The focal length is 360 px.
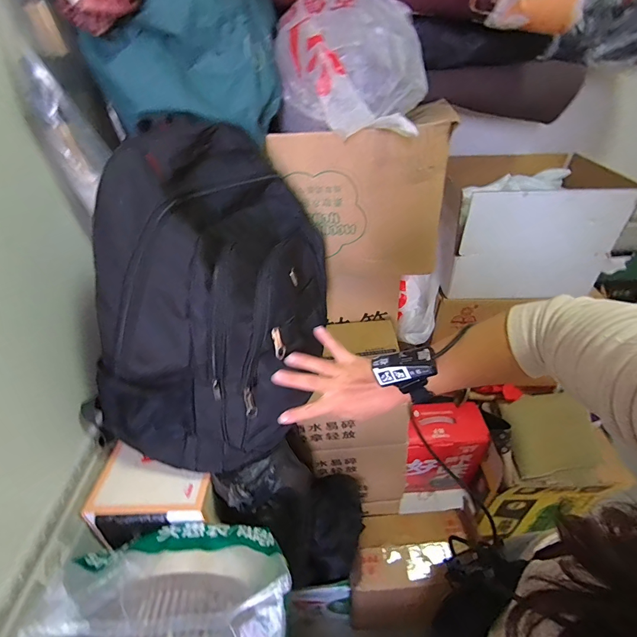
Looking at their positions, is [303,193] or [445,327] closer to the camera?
[303,193]

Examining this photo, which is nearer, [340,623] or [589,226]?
[589,226]

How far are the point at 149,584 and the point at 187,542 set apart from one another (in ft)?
0.21

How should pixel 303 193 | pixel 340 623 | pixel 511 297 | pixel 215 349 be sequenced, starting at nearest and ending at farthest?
pixel 215 349 → pixel 303 193 → pixel 511 297 → pixel 340 623

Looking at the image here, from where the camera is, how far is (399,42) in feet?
1.78

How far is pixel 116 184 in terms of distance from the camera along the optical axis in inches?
15.28

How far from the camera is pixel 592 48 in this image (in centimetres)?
69.9

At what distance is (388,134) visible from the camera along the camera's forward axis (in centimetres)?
55.5

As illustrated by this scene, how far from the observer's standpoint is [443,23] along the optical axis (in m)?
0.64

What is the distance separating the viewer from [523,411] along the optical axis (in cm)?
98.5

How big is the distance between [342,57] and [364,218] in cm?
24.5

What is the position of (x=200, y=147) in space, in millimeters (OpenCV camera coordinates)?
(-147, -214, 456)

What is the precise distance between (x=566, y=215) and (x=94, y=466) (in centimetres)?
100.8

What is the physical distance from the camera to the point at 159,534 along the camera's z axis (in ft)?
1.78

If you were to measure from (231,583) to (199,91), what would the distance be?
0.67 m

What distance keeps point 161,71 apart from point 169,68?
0.01 meters

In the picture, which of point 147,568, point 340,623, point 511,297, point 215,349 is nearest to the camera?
point 215,349

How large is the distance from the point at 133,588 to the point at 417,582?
71.8cm

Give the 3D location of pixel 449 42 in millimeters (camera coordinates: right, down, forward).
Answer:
(240, -507, 669)

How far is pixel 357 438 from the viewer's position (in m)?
0.76

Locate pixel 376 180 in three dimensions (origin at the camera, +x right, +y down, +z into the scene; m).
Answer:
(0.098, -0.235, 0.617)

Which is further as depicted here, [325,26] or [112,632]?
[325,26]

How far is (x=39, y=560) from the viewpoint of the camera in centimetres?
47.5
